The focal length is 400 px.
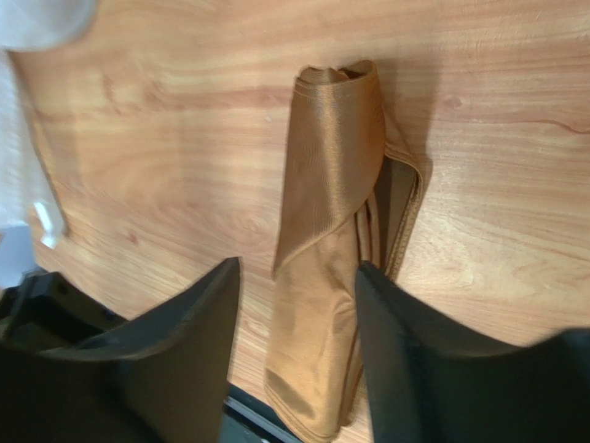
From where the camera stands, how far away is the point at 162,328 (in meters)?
0.082

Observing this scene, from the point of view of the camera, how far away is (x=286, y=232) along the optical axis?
267mm

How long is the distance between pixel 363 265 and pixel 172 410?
0.257 ft

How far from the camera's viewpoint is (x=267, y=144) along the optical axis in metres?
0.297

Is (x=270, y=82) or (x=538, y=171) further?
(x=270, y=82)

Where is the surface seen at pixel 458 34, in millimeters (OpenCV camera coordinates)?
(84, -95, 200)

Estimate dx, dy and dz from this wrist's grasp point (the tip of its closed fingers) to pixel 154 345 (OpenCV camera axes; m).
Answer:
(-0.025, 0.005, -0.080)

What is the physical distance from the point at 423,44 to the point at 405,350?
189mm

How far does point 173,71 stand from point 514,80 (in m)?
0.276

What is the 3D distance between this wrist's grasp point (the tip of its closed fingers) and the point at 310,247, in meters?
0.103

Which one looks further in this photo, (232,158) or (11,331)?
(232,158)

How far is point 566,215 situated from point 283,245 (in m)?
0.164

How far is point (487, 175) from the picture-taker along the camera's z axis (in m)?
0.205

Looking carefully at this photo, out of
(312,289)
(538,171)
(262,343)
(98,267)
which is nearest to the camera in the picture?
(538,171)

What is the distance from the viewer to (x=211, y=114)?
33.0 centimetres

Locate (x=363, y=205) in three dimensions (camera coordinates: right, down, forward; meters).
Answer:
(0.039, -0.009, 0.223)

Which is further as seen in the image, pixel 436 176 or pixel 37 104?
pixel 37 104

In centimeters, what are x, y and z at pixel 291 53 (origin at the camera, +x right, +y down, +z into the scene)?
(-0.2, -11.3, 26.7)

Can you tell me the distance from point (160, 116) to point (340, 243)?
0.783 ft

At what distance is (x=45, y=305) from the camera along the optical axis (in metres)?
0.220

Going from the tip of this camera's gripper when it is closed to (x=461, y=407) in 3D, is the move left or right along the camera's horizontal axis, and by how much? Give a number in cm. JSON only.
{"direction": "right", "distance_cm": 2.3}

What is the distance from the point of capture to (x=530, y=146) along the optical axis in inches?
7.49

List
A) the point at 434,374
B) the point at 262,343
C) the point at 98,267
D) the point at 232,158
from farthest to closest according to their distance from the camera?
the point at 98,267, the point at 262,343, the point at 232,158, the point at 434,374

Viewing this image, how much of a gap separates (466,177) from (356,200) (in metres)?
0.060

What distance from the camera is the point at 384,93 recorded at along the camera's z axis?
0.758 ft

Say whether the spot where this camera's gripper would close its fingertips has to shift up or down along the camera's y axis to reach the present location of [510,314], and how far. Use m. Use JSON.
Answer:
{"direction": "down", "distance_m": 0.033}

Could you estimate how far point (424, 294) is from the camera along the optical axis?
24.1 cm
